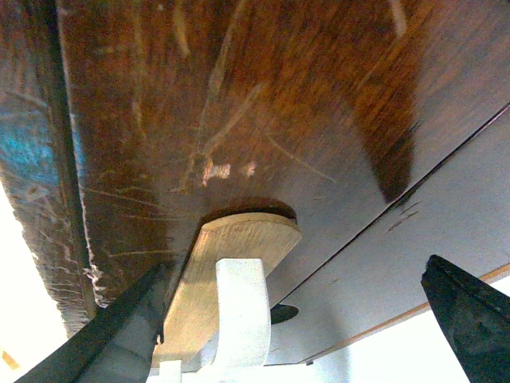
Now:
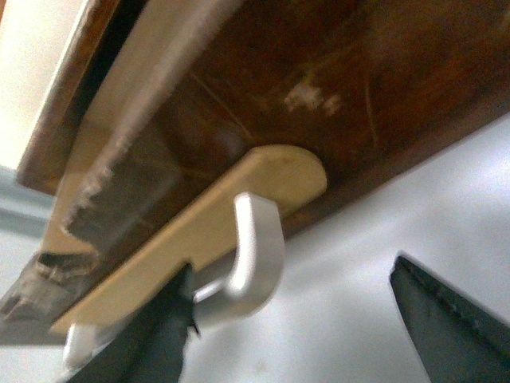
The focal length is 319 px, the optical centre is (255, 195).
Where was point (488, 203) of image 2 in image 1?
out of view
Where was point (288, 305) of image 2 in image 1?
out of view
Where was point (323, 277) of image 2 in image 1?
out of view
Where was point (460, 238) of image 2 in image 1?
out of view
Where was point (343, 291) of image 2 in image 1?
out of view
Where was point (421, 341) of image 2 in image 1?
on the gripper
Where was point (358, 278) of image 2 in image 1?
out of view
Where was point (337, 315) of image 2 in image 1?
out of view
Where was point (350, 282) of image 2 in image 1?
out of view
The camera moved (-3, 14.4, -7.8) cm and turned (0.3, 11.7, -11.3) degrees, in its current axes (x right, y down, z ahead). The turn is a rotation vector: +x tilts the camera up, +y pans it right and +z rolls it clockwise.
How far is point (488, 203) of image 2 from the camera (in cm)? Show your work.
In image 1: out of view, so can't triangulate
Depth by eye ≈ 19.5 cm
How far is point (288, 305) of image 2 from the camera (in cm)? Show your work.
In image 1: out of view, so can't triangulate
Depth by eye ≈ 31.1 cm
